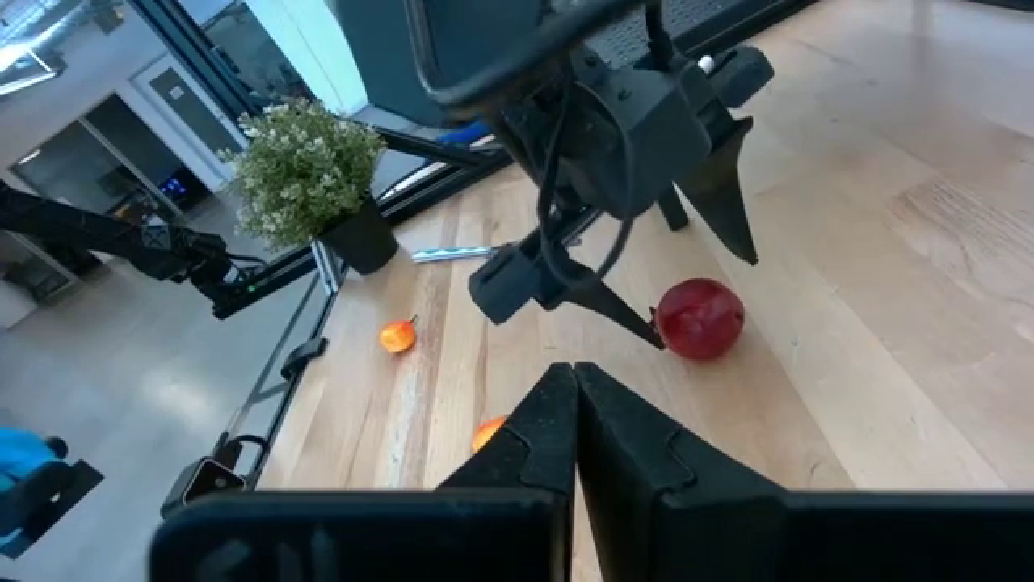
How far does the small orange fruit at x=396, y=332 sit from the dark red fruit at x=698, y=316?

28.5 cm.

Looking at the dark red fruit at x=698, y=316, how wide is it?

4.5 cm.

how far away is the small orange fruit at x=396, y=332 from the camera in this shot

47.7 cm.

